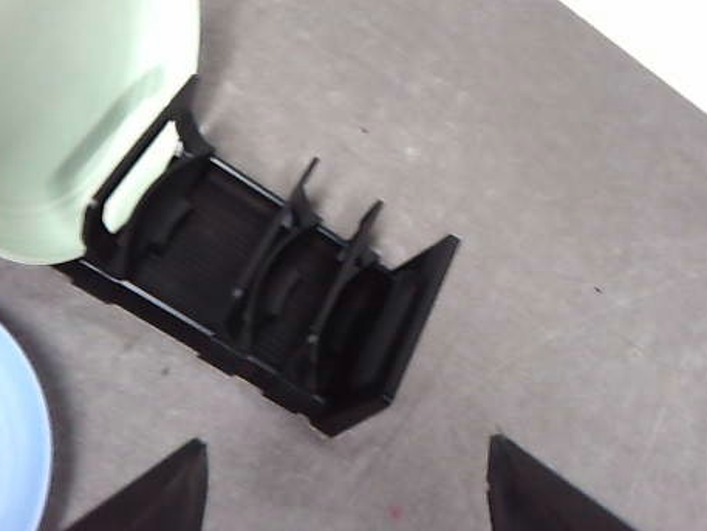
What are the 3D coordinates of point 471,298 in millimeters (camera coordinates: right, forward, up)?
(84, 500, -23)

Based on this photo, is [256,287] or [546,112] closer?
[256,287]

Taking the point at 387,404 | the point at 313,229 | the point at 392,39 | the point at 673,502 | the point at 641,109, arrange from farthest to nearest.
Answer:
1. the point at 641,109
2. the point at 392,39
3. the point at 673,502
4. the point at 313,229
5. the point at 387,404

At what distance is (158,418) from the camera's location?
37.1 cm

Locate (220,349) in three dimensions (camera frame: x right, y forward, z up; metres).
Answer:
(-0.073, 0.382, -0.046)

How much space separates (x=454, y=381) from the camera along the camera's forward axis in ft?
1.520

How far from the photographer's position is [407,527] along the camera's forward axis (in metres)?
0.406

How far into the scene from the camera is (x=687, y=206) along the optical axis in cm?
65.4

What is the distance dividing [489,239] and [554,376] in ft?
0.370

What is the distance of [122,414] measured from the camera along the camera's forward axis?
1.198 ft

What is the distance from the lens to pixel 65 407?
0.355 m

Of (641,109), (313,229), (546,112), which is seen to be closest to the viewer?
(313,229)

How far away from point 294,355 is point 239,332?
0.034m

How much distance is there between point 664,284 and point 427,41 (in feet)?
0.941

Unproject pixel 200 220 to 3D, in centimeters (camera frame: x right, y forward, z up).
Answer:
(-9.3, 42.3, 2.7)

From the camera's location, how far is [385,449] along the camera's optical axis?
1.380ft

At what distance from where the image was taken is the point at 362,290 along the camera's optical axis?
1.443 feet

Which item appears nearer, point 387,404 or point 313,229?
point 387,404

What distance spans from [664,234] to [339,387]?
1.240ft

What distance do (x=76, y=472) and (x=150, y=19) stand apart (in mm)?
249

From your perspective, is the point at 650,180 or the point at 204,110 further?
the point at 650,180

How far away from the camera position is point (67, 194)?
37.6cm

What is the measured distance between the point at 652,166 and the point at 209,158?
0.431 metres
